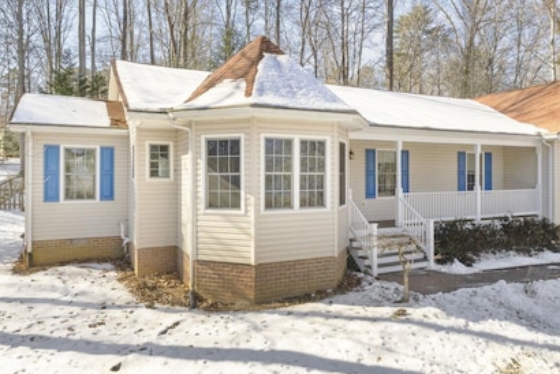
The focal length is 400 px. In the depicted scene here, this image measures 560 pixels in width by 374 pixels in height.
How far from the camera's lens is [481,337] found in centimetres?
591

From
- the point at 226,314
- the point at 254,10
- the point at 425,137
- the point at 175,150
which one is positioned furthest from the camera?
the point at 254,10

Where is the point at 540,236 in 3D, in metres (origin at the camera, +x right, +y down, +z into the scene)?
(7.67, 1.45, 11.40)

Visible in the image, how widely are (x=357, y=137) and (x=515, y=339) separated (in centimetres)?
553

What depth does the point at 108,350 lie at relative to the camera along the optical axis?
5.71m

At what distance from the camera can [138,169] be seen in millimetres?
8657

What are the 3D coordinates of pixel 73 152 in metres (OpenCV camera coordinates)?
(-4.88, -0.86, 9.68)

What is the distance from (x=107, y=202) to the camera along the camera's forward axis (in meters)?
10.1

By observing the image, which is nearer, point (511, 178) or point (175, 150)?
point (175, 150)

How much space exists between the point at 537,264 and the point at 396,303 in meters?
5.45

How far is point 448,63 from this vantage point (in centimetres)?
2600

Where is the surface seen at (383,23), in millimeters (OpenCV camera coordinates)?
(6409, -10119, 23549)

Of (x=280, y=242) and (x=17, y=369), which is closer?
(x=17, y=369)

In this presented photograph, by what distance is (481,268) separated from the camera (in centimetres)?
955

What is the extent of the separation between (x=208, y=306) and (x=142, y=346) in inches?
64.7

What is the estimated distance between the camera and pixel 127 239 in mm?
10071

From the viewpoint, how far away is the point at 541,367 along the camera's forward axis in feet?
17.3

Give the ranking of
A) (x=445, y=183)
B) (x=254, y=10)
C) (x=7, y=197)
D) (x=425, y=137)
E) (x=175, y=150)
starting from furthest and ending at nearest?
(x=254, y=10) > (x=7, y=197) > (x=445, y=183) > (x=425, y=137) > (x=175, y=150)

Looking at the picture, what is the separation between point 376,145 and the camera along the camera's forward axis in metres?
11.7

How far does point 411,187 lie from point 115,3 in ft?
70.9

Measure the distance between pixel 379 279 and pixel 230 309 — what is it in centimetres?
331

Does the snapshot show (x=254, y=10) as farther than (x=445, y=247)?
Yes

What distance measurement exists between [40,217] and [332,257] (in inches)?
270
